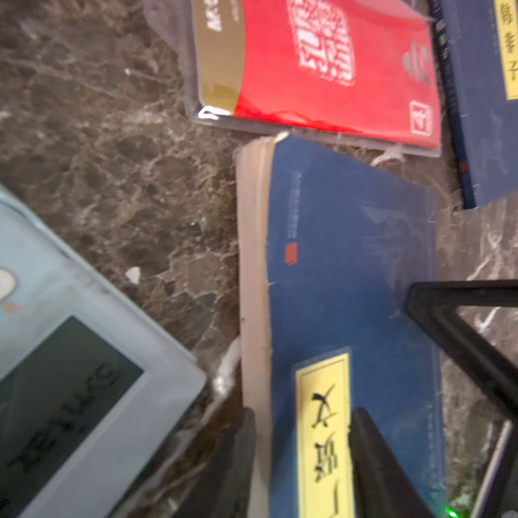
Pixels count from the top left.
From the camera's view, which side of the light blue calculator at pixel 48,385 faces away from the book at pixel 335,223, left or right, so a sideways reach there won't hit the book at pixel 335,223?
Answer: left
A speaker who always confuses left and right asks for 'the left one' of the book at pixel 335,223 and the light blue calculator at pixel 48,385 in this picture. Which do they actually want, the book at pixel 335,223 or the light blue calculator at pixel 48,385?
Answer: the book
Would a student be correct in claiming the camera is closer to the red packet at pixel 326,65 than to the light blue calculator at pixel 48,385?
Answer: no
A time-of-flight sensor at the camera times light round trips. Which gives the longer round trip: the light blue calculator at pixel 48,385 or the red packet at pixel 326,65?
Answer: the red packet
